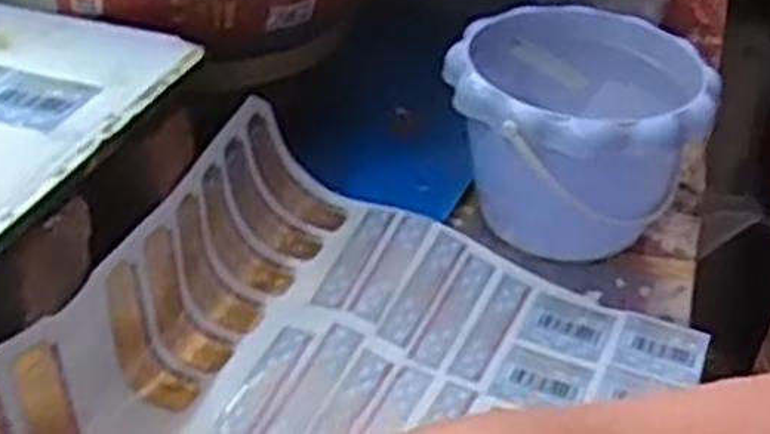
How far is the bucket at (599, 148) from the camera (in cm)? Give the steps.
Edges: (442, 77), (720, 78)
Physical span: about 17.4 cm
Span in the image = sqrt((720 - 442)^2 + (78 - 77)^2) = 278 px
Focal length: about 1050 px
Distance = focal length * physical span / span in the image = 1050 * 17.4 / 278 = 65.7 cm
